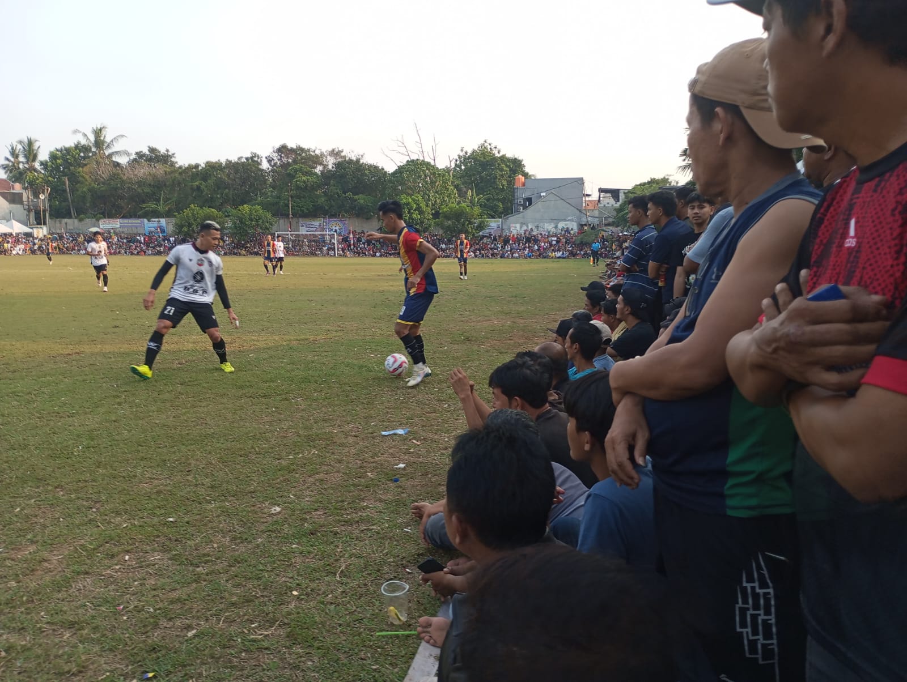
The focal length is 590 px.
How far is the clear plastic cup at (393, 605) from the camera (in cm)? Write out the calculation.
Endpoints: (395, 580), (393, 624)
Actual size ~ 22.7 cm
Size in pixels = sqrt((395 - 393)**2 + (624 - 580)**2) = 44 px
Depth = focal length * actual size / size in pixels = 590 * 22.7 / 44 = 304.4 cm
